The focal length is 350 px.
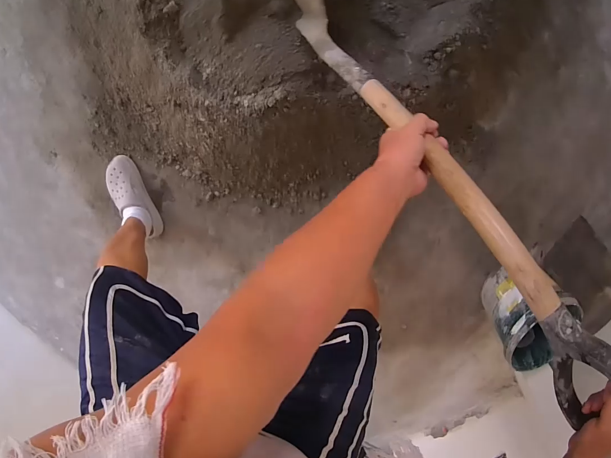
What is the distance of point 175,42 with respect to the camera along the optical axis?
25.94 inches

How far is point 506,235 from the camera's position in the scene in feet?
1.150

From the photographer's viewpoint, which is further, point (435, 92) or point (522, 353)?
point (522, 353)

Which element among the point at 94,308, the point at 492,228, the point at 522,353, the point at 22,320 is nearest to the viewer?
the point at 492,228

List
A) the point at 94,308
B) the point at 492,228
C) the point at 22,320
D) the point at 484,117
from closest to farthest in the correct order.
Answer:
the point at 492,228 → the point at 94,308 → the point at 484,117 → the point at 22,320

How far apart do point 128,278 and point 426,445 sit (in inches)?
77.40

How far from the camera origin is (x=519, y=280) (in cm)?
32.9

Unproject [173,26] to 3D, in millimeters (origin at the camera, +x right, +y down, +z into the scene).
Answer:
(-292, -455, 639)

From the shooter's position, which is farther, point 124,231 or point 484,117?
point 484,117

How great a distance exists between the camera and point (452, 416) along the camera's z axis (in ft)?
5.317

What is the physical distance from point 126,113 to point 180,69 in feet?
0.841

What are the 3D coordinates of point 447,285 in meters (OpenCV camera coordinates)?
(0.529, 0.211, 1.196)

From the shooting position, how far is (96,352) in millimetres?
467

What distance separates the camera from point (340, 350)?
22.03 inches

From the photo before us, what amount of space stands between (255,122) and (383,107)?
33.7 cm

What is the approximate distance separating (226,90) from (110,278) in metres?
0.452

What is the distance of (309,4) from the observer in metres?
0.553

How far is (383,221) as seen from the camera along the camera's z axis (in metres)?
0.356

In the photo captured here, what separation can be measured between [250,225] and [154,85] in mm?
489

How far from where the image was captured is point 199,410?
16.3 centimetres

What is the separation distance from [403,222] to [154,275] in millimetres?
838

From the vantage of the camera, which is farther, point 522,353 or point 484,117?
point 522,353

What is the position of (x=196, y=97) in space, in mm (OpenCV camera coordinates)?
(-237, -287, 690)
